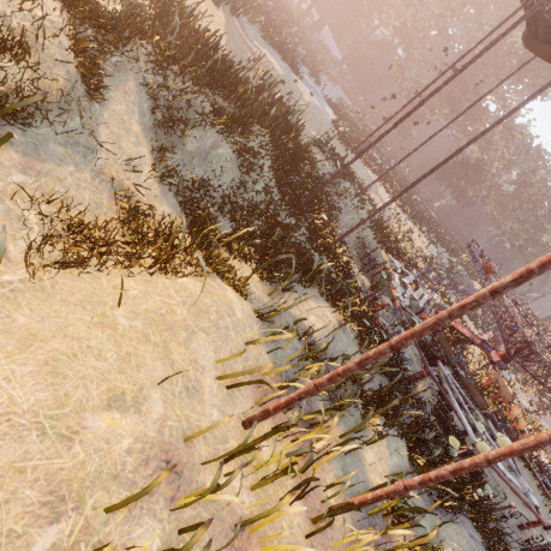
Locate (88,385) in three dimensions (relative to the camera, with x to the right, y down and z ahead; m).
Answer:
(-2.15, 1.26, 4.37)

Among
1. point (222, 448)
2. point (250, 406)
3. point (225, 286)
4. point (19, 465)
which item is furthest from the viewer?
point (225, 286)

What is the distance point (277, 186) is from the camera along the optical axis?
12.8 meters

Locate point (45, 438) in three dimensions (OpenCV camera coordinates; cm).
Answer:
(-227, 160, 375)

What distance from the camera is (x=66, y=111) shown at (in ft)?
22.1

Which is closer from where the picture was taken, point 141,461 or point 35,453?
point 35,453

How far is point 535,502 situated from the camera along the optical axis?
13477 millimetres

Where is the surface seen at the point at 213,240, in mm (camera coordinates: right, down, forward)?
(-1648, -923, 9950)

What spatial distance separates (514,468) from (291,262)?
34.2 ft

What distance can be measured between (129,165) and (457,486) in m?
12.1

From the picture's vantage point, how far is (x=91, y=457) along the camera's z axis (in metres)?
3.90

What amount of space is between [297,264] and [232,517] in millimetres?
8083

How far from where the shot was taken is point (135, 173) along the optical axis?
8.01m

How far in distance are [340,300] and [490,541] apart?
26.1 ft

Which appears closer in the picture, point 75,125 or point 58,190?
point 58,190

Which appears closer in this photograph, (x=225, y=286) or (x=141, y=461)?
(x=141, y=461)

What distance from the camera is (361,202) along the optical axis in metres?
21.9

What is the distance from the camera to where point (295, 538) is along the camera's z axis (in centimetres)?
551

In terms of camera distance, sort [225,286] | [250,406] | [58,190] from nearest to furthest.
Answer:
[58,190], [250,406], [225,286]

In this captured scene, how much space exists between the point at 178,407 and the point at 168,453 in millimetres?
684

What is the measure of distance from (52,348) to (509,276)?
5.38 meters

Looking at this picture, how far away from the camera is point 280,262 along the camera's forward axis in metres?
11.6

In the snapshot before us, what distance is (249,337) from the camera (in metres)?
7.89
